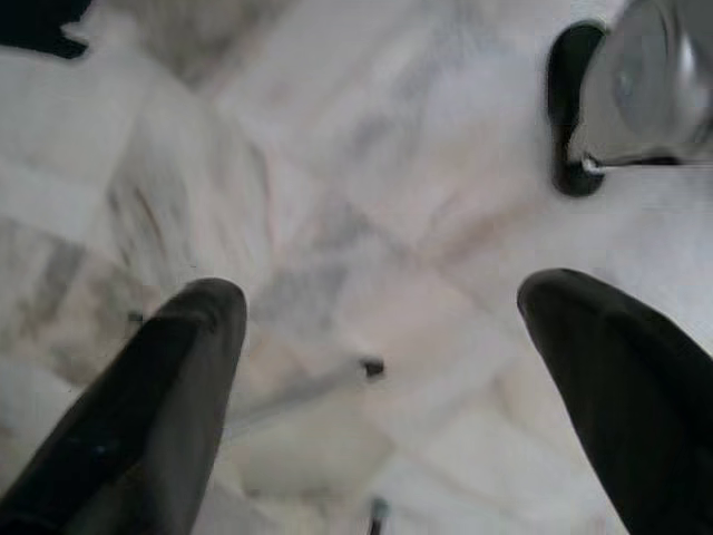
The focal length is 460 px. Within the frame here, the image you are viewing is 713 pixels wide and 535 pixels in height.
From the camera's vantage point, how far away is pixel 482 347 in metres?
0.652

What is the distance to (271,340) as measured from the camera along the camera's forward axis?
2.463 feet

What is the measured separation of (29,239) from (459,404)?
2.807 ft

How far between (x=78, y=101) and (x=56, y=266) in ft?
1.030

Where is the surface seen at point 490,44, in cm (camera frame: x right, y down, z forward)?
(15.8, -27.6, 55.4)

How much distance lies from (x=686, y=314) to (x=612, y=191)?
0.185 m

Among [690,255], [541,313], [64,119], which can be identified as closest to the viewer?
[541,313]

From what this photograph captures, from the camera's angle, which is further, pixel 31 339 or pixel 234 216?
pixel 31 339

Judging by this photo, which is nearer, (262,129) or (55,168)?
(262,129)

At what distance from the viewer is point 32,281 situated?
890mm

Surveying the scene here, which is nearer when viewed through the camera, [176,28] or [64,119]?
[176,28]

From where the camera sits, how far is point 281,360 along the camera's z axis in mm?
757

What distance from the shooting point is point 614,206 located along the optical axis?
563mm

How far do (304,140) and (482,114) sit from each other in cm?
24.6

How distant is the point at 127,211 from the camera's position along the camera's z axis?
2.582ft

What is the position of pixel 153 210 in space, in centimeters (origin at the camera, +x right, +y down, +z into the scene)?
(-35.4, -9.9, 76.4)

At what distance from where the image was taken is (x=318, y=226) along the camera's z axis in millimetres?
674

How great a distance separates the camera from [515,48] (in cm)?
54.8

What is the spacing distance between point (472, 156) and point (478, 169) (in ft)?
0.062

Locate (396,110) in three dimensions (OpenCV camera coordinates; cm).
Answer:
(4.5, -21.0, 60.2)

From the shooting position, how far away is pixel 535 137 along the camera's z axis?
0.567 metres

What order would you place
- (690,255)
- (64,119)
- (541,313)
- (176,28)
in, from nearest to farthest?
(541,313)
(690,255)
(176,28)
(64,119)

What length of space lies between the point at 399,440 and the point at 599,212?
456 millimetres
